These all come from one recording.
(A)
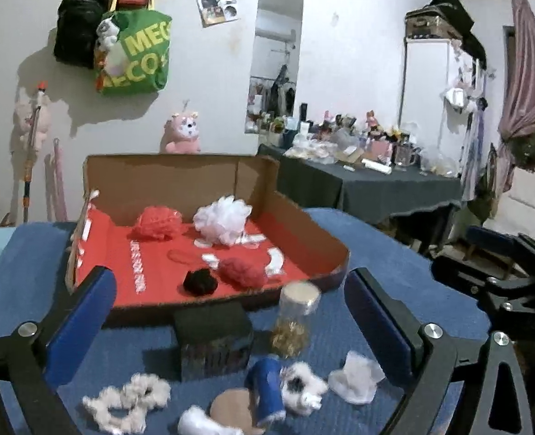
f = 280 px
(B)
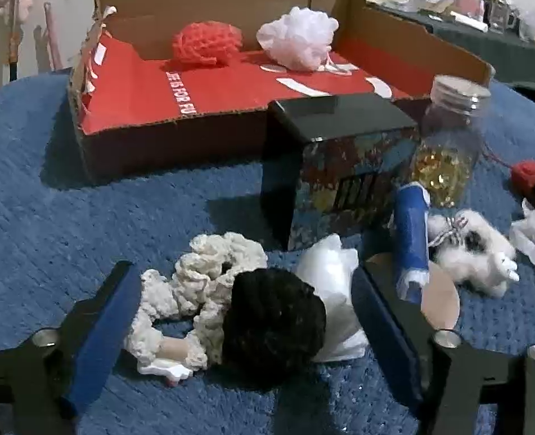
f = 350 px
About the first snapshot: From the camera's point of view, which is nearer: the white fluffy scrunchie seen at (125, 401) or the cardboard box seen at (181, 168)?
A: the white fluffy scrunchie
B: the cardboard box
A: the white fluffy scrunchie

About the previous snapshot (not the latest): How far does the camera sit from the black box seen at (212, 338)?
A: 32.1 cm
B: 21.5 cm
B: 21.5 cm

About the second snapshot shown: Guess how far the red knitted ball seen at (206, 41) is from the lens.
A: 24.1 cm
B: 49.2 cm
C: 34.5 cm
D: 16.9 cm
C: 34.5 cm

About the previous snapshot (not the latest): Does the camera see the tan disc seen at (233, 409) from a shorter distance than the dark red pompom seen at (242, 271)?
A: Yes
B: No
A: Yes

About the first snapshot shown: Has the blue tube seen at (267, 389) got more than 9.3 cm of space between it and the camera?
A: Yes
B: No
A: Yes

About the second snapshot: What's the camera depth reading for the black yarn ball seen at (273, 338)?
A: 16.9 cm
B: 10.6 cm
B: 10.6 cm

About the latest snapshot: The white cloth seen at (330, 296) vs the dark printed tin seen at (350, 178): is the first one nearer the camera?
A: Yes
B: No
A: Yes

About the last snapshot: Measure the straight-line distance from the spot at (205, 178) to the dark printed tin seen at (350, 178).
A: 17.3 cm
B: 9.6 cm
B: 9.6 cm

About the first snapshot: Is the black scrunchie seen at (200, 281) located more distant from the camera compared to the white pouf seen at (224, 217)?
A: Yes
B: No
B: No

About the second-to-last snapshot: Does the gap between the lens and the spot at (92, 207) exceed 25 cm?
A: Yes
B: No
A: Yes

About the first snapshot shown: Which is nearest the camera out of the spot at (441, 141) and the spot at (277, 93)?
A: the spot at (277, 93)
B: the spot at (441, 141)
A: the spot at (277, 93)

